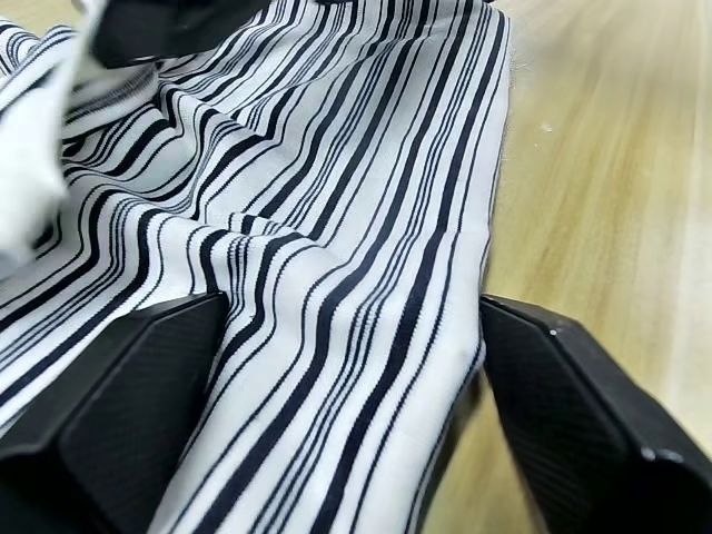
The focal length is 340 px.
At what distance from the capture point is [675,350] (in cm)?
9.6

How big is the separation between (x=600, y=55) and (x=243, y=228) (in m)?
0.225

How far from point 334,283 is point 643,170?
0.142m

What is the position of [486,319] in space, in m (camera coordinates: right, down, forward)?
(0.031, 0.008, 0.082)

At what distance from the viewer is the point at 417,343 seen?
81mm

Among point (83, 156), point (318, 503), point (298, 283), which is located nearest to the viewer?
point (318, 503)

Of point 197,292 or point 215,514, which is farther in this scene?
point 197,292

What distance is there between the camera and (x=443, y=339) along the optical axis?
0.081 meters

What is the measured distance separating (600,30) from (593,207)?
16.7 centimetres

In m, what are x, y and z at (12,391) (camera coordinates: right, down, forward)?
(-0.082, 0.025, 0.078)

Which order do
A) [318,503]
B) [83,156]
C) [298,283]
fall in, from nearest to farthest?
[318,503], [298,283], [83,156]

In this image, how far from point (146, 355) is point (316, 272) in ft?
0.143

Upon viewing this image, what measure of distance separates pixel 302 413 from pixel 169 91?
13.8cm

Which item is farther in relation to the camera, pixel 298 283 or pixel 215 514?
pixel 298 283

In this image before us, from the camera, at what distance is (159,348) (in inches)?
2.69

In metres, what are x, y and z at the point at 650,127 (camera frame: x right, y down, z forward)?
(0.135, -0.074, 0.156)

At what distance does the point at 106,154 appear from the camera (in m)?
0.122

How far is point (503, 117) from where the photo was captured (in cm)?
14.2

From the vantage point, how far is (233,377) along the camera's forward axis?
3.30 inches

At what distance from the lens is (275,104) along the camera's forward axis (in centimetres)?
14.2

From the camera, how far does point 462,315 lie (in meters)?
0.086

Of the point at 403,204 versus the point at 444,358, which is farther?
the point at 403,204

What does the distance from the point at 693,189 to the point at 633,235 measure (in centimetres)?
4.5
